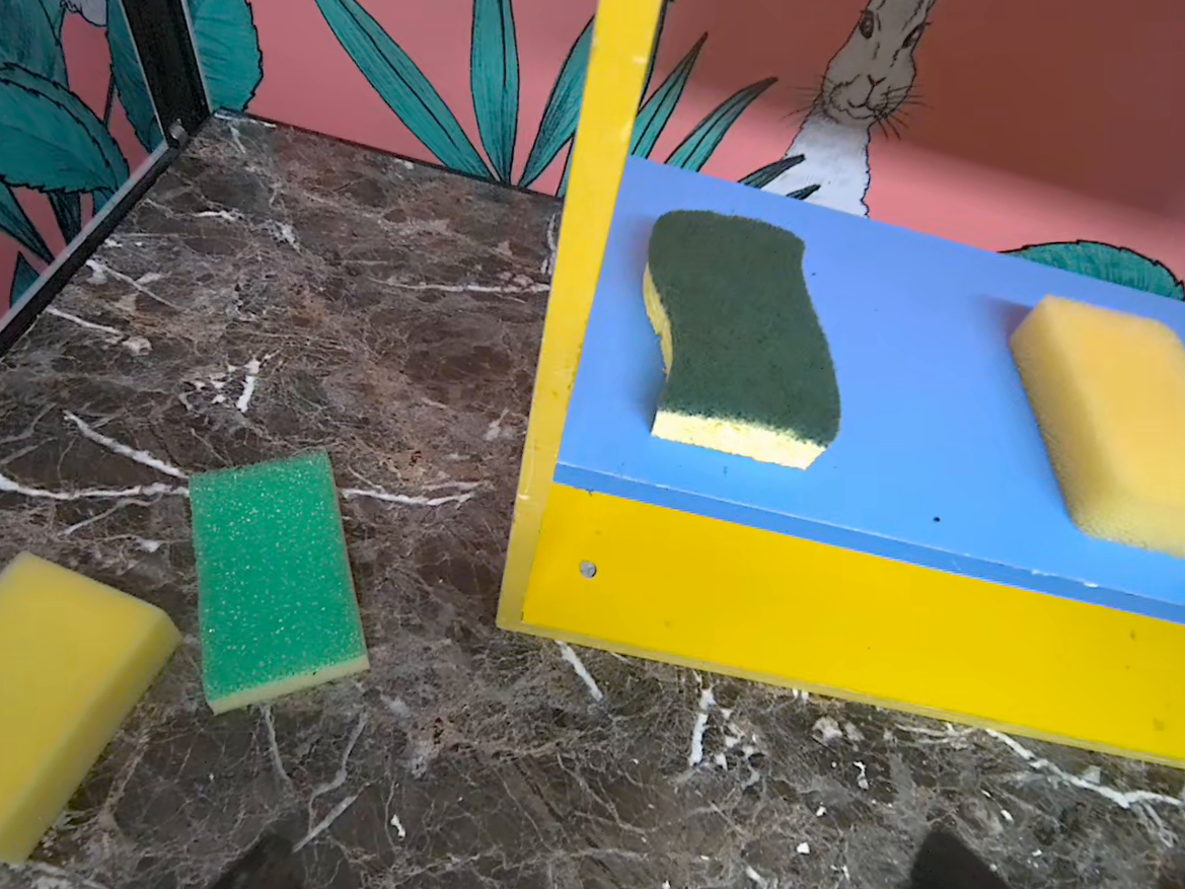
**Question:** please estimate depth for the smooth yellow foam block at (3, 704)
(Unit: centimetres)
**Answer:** 27.4

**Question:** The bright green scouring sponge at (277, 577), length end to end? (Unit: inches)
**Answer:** 4.6

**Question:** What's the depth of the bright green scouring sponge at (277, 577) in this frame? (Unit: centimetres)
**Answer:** 33.4

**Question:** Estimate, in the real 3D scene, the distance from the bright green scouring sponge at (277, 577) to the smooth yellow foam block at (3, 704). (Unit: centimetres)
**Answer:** 10.9

